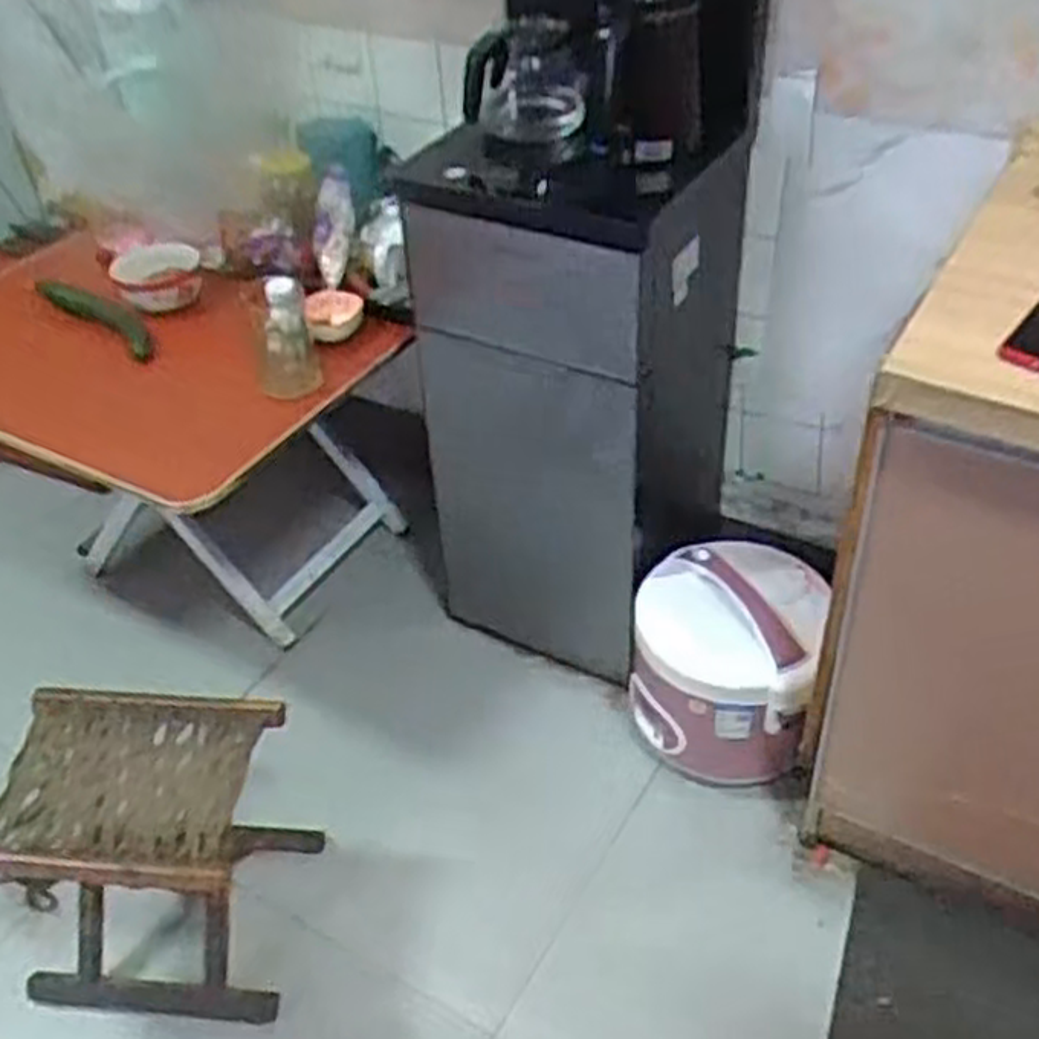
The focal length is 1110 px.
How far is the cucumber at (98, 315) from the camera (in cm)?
157.8
